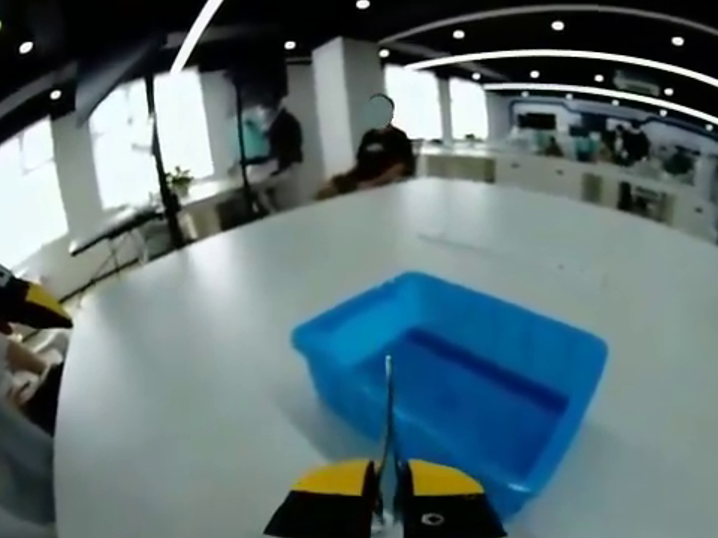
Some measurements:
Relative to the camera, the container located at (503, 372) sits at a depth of 0.202 metres.
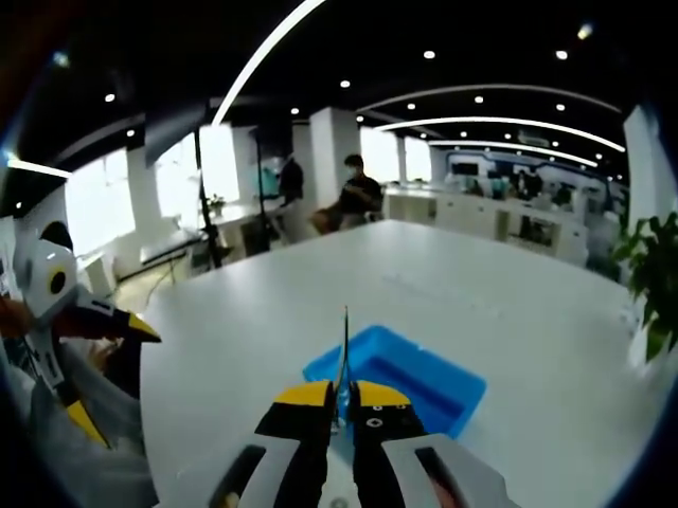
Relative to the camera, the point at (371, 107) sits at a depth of 3.358 metres.
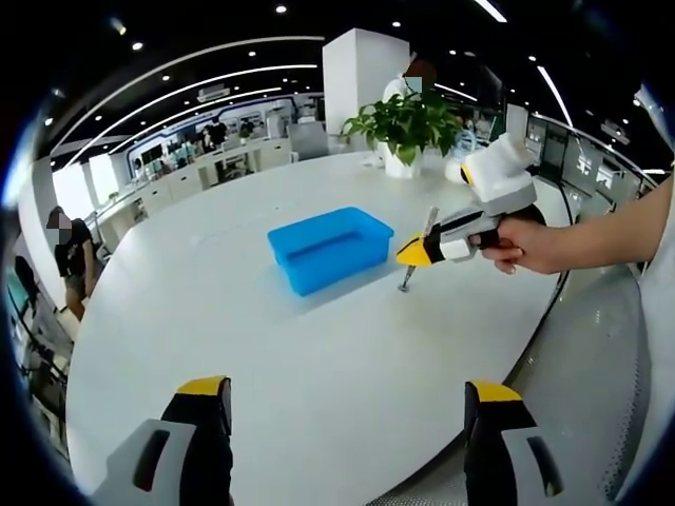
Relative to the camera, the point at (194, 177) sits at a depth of 1.871 metres.
